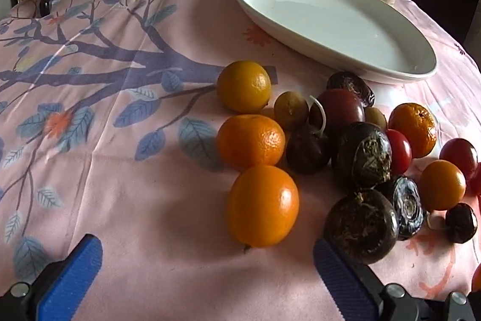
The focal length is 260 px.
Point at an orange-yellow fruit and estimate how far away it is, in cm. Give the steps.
Location: (264, 195)
Edges: (263, 165), (263, 247)
Span in pixels = 247 - 165 = 82 px
True span: about 3.9 cm
Distance from the camera = focal length * true span / span in pixels = 260 * 3.9 / 82 = 12.4 cm
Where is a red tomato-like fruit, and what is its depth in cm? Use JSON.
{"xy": [401, 153], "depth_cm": 13.7}
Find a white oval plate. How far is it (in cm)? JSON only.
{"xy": [333, 22], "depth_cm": 26.2}
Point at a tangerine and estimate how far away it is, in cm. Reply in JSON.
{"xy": [408, 118], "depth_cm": 14.6}
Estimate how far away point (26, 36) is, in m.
0.273
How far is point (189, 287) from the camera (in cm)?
11.7
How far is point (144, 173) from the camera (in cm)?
15.3
